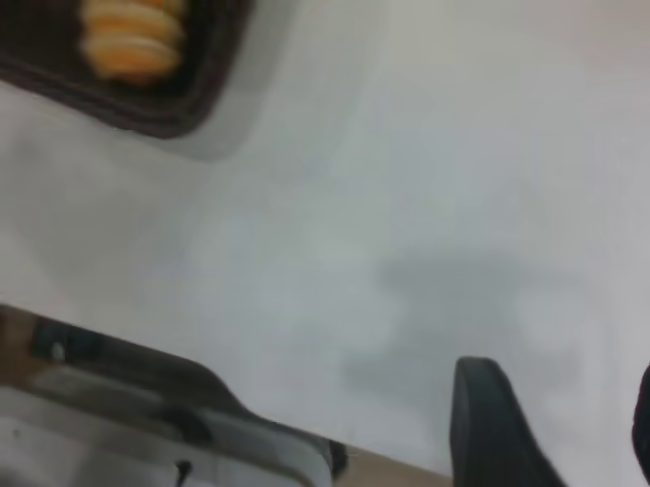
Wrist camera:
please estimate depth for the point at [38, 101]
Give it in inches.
18.2 inches
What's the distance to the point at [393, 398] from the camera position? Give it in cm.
44.7 centimetres
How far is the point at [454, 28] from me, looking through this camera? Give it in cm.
44.2 centimetres
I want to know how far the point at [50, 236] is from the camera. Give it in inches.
18.3 inches
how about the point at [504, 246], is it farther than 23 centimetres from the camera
yes
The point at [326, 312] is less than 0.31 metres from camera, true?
no
